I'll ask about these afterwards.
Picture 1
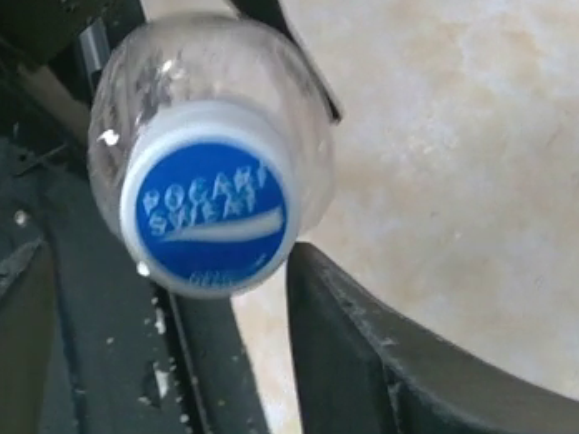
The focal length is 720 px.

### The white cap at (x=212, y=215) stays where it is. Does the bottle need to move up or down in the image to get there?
Down.

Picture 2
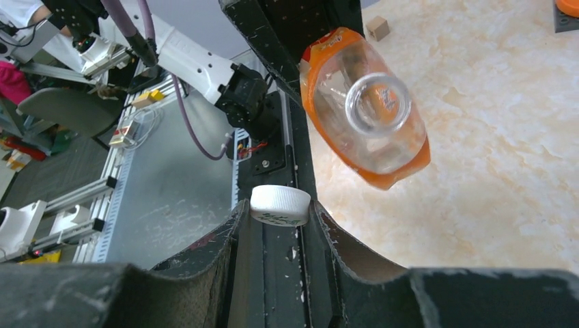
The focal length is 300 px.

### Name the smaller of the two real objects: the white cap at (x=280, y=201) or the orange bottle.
The white cap.

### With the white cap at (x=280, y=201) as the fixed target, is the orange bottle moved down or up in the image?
Down.

